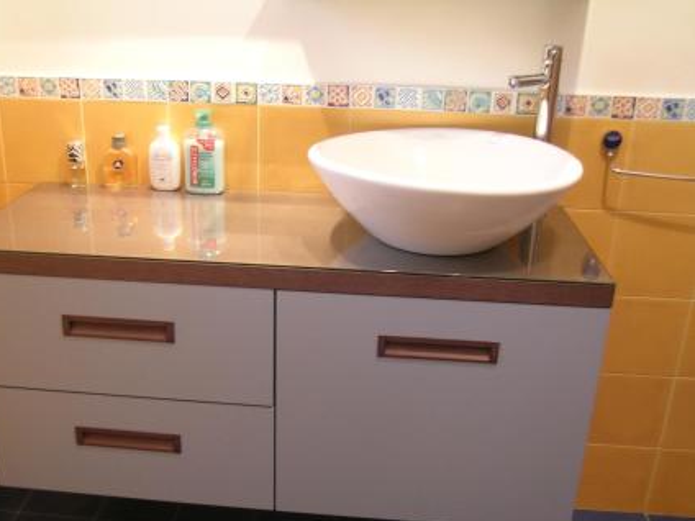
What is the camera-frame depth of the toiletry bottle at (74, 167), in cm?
184.8
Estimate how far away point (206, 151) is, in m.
1.777
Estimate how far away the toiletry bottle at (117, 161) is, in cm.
183.8
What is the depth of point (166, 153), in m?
1.796
